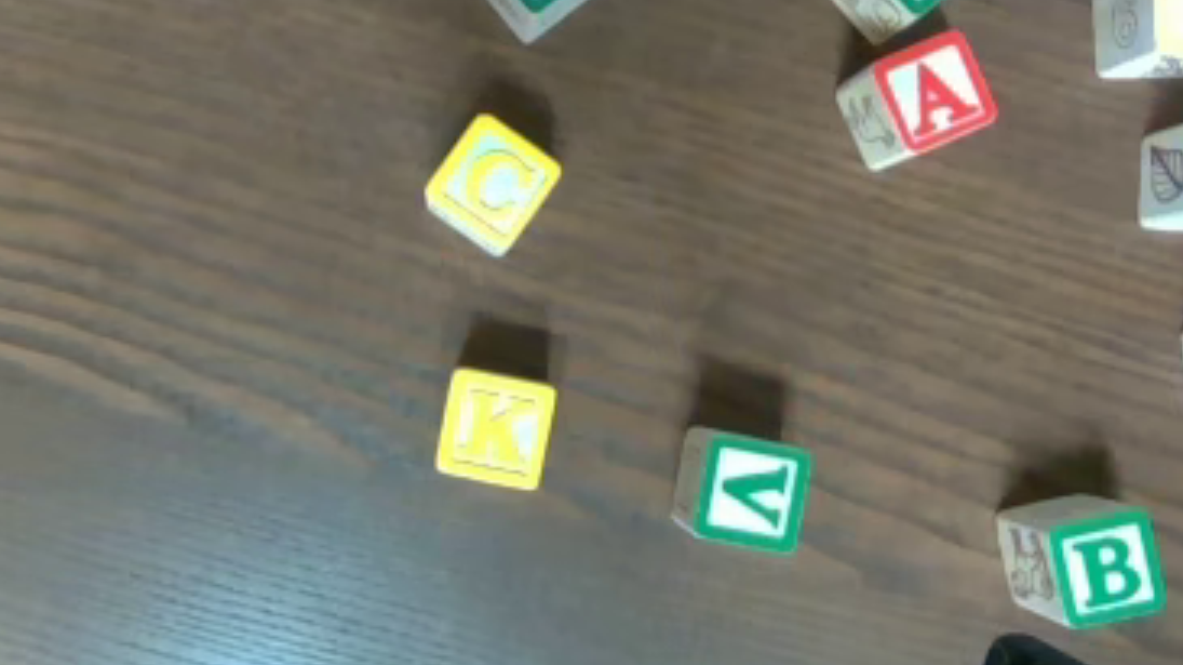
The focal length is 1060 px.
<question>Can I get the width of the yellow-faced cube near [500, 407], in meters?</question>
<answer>about 0.029 m</answer>
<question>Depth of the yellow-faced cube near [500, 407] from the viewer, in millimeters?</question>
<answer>about 302 mm</answer>
